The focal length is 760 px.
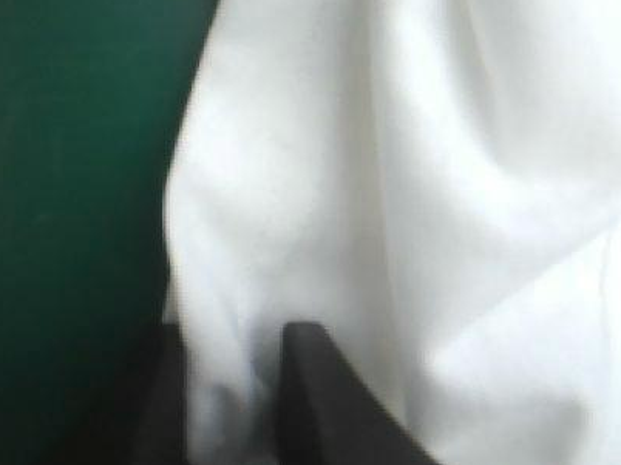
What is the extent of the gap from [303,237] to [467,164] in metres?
0.028

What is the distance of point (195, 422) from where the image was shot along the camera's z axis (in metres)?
0.122

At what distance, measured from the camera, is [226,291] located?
0.397 ft

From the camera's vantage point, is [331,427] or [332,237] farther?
[332,237]

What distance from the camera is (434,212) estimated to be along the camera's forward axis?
12.2 centimetres

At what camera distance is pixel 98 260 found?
117 mm

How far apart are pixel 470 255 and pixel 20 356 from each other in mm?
72

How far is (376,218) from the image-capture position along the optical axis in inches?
4.99

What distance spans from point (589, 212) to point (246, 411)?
0.064 metres

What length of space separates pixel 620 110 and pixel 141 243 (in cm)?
7.8

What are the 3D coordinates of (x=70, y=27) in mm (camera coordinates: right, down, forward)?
(-36, -31, 109)

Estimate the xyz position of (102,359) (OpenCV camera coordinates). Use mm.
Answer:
(-33, 20, 121)

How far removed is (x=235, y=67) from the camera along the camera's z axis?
12.0 centimetres

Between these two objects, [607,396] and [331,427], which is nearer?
[331,427]

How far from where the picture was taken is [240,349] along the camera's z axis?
12.2cm

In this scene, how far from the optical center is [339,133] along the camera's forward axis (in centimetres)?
12.5

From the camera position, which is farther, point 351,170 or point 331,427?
point 351,170

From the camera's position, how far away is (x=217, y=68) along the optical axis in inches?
4.67

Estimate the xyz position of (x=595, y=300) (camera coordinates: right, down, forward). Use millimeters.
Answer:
(49, 11, 140)
